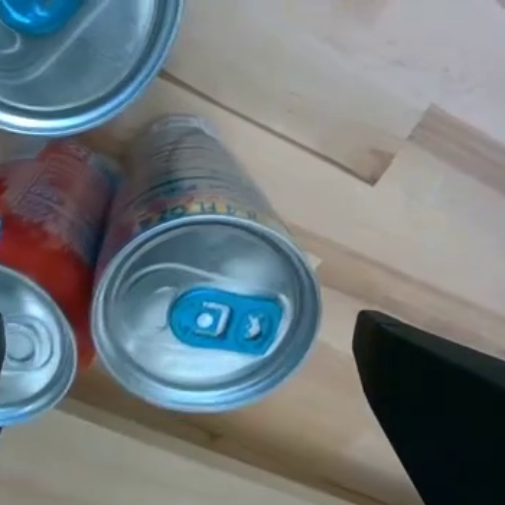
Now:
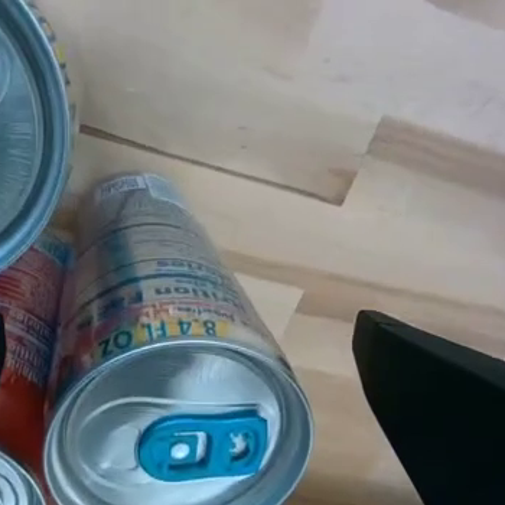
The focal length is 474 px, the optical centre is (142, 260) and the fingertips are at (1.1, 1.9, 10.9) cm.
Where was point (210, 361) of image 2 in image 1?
[245, 245]
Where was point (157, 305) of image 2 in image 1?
[210, 193]
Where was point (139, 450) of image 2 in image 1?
[171, 312]
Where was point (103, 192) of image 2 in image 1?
[160, 126]
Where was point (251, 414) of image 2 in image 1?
[271, 300]
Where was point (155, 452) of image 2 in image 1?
[183, 316]
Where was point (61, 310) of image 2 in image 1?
[110, 214]
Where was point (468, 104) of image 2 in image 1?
out of view
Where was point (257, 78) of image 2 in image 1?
[319, 47]
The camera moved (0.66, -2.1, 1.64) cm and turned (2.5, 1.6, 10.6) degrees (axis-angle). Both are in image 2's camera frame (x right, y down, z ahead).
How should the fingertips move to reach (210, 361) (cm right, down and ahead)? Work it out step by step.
In image 1: (245, 245)
Lens distortion: small
Corrected for the turn = (245, 245) rotated by (-2.5, -1.6, -10.6) degrees = (229, 248)
Parallax in y = 248 - 361 = -113 px
Pixels from centre = 248 - 260 = -12 px
Depth = (focal length × move down - pixels from centre × move ahead) / parallax = (474 × (-2.1) - (-12) × 1.64) / (-113) = (-995.4 - (-19.68)) / (-113) = -975.72 / (-113) = 8.6 cm
Right of the camera = (x - centre x) × depth / focal length = (210 - 142) × 8.6 / 474 = 1.2 cm
Down from the camera = (y - centre y) × depth / focal length = (361 - 260) × 8.6 / 474 = 1.8 cm
Offset = (right, down, depth) - fingertips = (1.2, 1.8, 8.6) - (1.1, 1.9, 10.9) = (0.1, -0.1, -2.3) cm
Between the fingers? yes
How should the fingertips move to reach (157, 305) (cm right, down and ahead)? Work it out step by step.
In image 1: (210, 193)
Lens distortion: small
Corrected for the turn = (210, 193) rotated by (-2.5, -1.6, -10.6) degrees = (185, 204)
Parallax in y = 204 - 305 = -101 px
Pixels from centre = 204 - 260 = -56 px
Depth = (focal length × move down - pixels from centre × move ahead) / parallax = (474 × (-2.1) - (-56) × 1.64) / (-101) = (-995.4 - (-91.84)) / (-101) = -903.56 / (-101) = 8.9 cm
Right of the camera = (x - centre x) × depth / focal length = (157 - 142) × 8.9 / 474 = 0.3 cm
Down from the camera = (y - centre y) × depth / focal length = (305 - 260) × 8.9 / 474 = 0.8 cm
Offset = (right, down, depth) - fingertips = (0.3, 0.8, 8.9) - (1.1, 1.9, 10.9) = (-0.8, -1.1, -2.0) cm
Between the fingers? maybe
